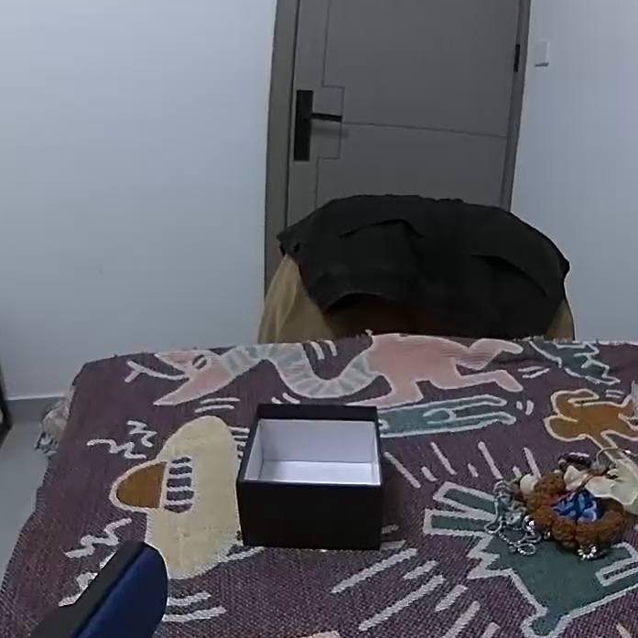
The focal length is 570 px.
> Check the length of the black garment near <470, 269>. Answer in a sentence.
Judging from the image, the black garment near <470, 269> is about 19.2 in long.
> Which is more close to camera, the black box near <312, 459> or the black garment near <470, 269>? Answer in a sentence.
Measured from the camera, the closer of the black box near <312, 459> and the black garment near <470, 269> is the black box.
